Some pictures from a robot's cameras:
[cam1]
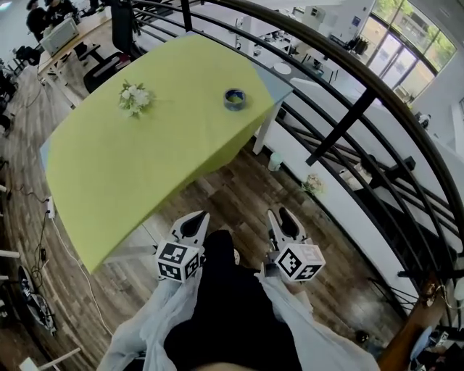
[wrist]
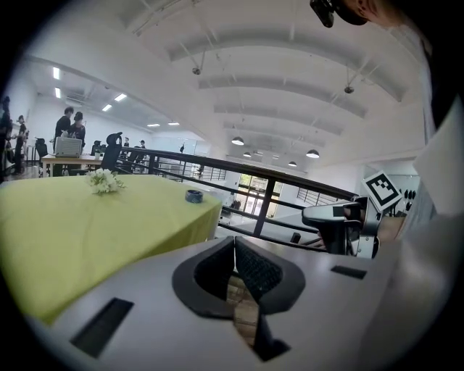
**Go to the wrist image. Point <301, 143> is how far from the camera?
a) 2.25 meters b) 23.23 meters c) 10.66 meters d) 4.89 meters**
d

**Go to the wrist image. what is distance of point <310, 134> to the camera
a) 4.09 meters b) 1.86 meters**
a

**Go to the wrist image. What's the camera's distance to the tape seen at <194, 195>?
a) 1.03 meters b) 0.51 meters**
b

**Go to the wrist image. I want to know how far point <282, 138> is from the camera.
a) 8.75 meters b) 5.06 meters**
b

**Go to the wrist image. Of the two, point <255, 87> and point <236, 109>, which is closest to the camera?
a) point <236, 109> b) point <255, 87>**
b

